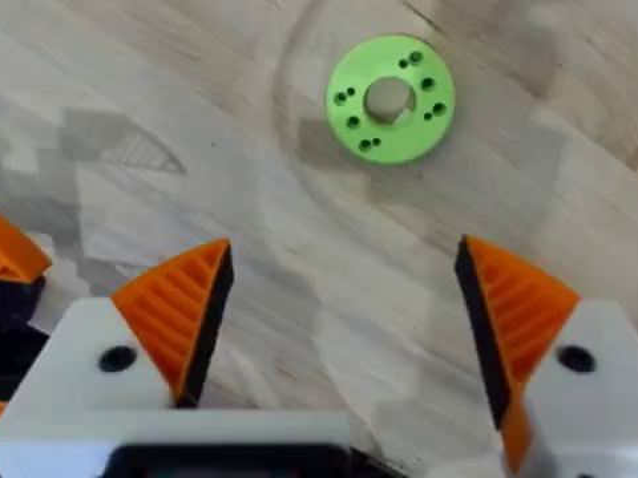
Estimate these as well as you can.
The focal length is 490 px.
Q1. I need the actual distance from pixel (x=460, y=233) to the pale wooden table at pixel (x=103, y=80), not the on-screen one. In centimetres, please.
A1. Roughly 30.7 cm

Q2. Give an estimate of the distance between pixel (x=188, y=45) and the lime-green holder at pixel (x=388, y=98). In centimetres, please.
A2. Roughly 15.3 cm

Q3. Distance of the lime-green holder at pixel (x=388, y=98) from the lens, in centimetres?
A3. Roughly 35.3 cm

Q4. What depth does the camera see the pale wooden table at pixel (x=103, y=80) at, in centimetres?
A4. Roughly 38.1 cm

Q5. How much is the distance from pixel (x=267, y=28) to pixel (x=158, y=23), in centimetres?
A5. Roughly 8.1 cm

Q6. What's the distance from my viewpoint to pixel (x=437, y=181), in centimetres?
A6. Roughly 37.7 cm

